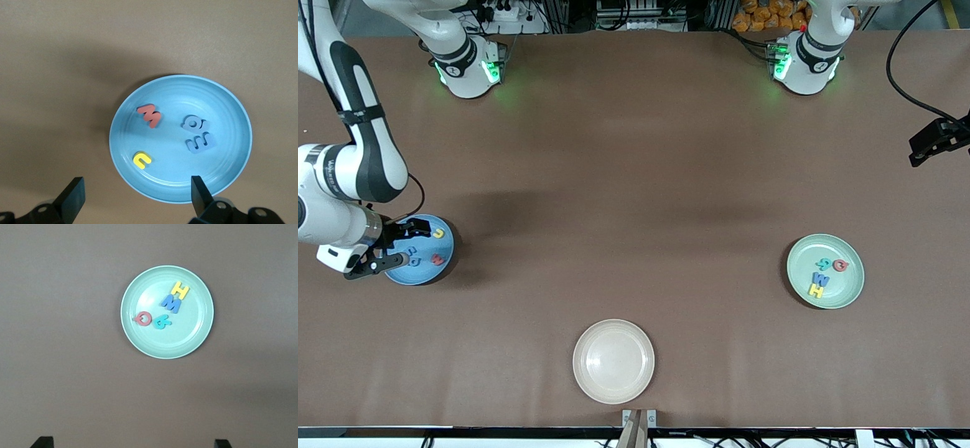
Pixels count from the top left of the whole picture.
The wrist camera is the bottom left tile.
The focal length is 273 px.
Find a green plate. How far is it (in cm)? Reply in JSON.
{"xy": [191, 336], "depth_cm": 60.3}
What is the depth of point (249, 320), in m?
0.599
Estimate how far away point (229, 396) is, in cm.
62.5
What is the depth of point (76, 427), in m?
0.662
